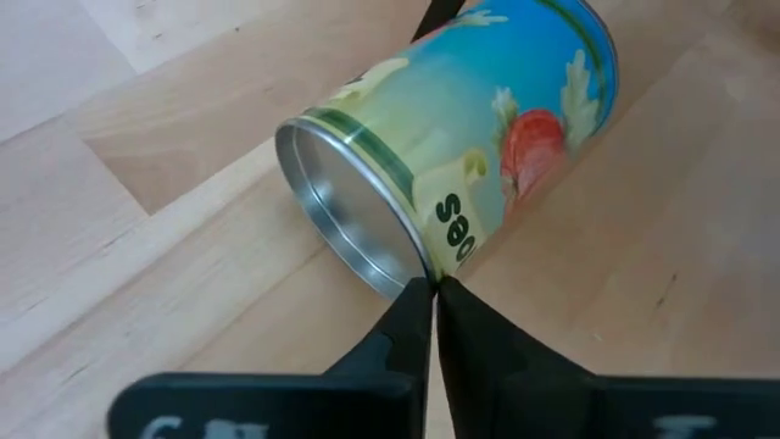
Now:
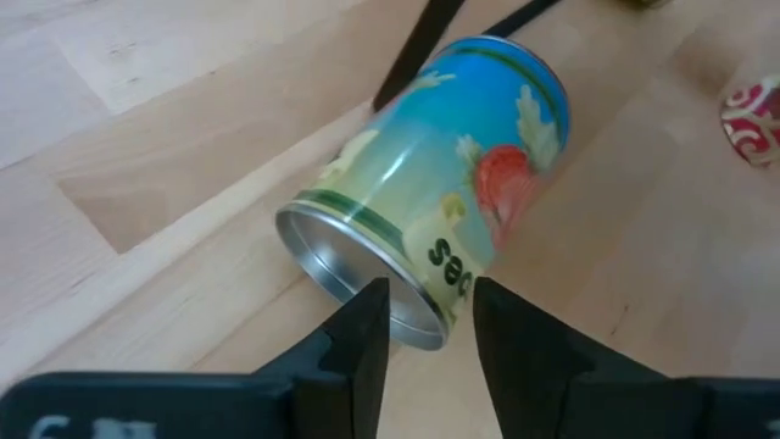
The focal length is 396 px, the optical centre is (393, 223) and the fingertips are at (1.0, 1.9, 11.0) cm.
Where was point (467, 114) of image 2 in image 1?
[511, 65]
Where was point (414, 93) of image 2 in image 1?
[458, 28]
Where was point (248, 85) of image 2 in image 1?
[273, 42]
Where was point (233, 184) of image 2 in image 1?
[260, 144]
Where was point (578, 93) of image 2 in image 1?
[625, 47]
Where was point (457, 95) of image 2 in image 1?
[505, 42]
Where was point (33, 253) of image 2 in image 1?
[66, 213]
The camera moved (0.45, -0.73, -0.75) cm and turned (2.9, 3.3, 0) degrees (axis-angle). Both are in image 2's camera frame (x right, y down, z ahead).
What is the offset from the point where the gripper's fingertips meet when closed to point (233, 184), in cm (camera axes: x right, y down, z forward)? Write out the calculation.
Match in image 1: (260, 144)
Lens distortion: small
Corrected for the turn = (260, 144) rotated by (-2.9, -3.3, 0) degrees = (235, 163)
Shift in y = 163 − 184 = -21 px
Pixels from centre = 163 − 223 = -60 px
Depth = (focal length × move down − pixels from centre × move ahead) ÷ shift = (396 × (-0.73) − (-60) × (-0.75)) ÷ (-21) = (-289.08 − 45) ÷ (-21) = -334.08 ÷ (-21) = 15.9 cm
Right of the camera = (x − centre x) × depth ÷ focal length = (233 − 393) × 15.9 ÷ 396 = -6.4 cm
Down from the camera = (y − centre y) × depth ÷ focal length = (184 − 223) × 15.9 ÷ 396 = -1.6 cm
From the fingertips = (right, down, depth) − fingertips = (-6.4, -1.6, 15.9) − (1.0, 1.9, 11.0) = (-7.4, -3.5, 4.9) cm
Between the fingers? no
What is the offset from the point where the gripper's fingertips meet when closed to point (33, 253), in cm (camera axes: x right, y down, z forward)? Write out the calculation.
Match in image 1: (66, 213)
Lens distortion: small
Corrected for the turn = (66, 213) rotated by (-2.9, -3.3, 0) degrees = (26, 233)
Shift in y = 233 − 253 = -20 px
Pixels from centre = 233 − 223 = 10 px
Depth = (focal length × move down − pixels from centre × move ahead) ÷ shift = (396 × (-0.73) − 10 × (-0.75)) ÷ (-20) = (-289.08 − (-7.5)) ÷ (-20) = -281.58 ÷ (-20) = 14.1 cm
Right of the camera ≈ -13.0 cm
Down from the camera ≈ 1.1 cm
From the fingertips = (right, down, depth) − fingertips = (-13.0, 1.1, 14.1) − (1.0, 1.9, 11.0) = (-14.0, -0.8, 3.1) cm
Between the fingers? no
